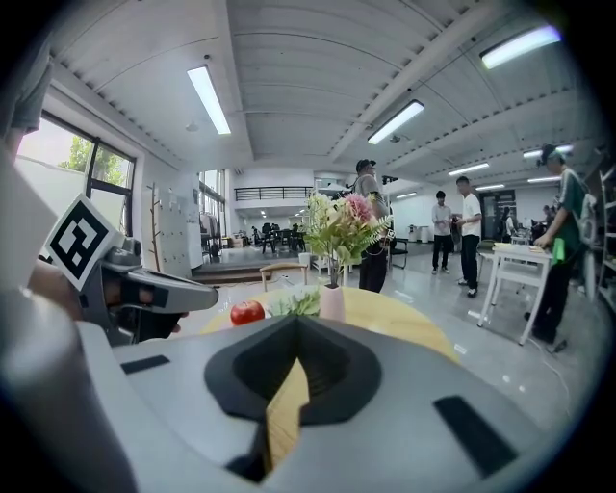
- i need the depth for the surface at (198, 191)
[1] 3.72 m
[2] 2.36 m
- 1
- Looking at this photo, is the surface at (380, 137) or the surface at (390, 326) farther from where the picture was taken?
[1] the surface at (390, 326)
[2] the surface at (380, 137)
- 2
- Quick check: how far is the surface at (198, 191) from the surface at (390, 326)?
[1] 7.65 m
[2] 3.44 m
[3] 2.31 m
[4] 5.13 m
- 4
